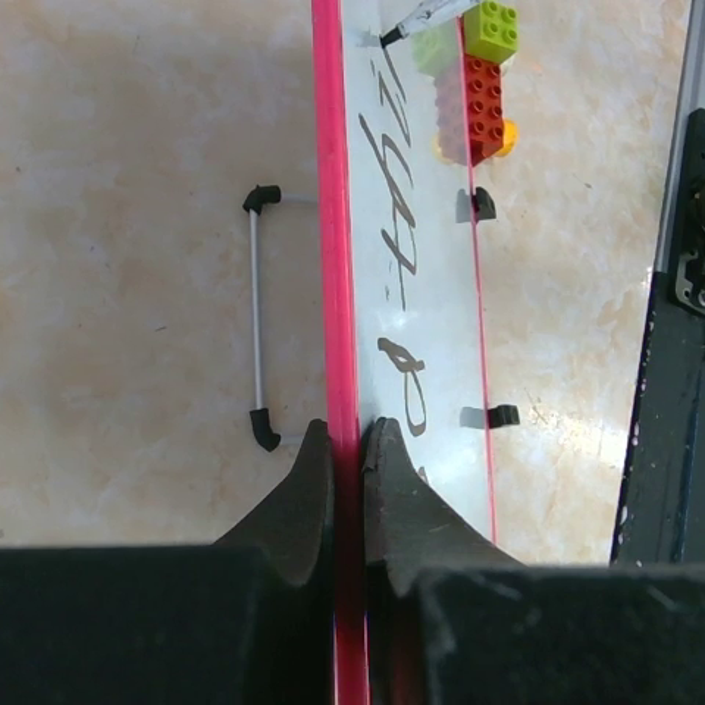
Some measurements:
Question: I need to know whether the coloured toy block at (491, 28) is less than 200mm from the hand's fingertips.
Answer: No

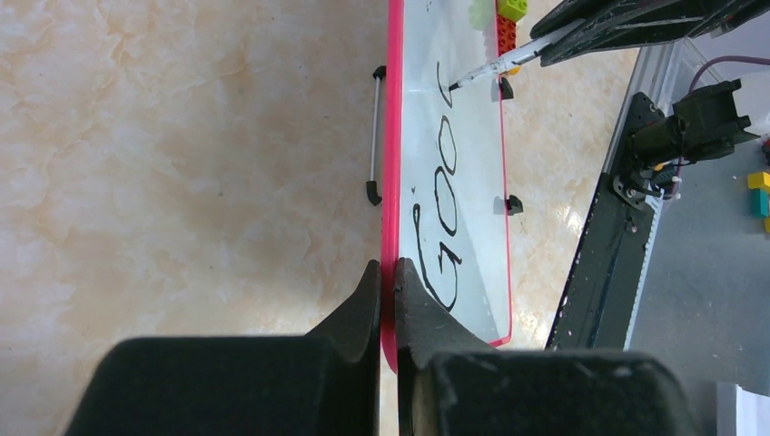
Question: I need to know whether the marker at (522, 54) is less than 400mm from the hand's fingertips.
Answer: Yes

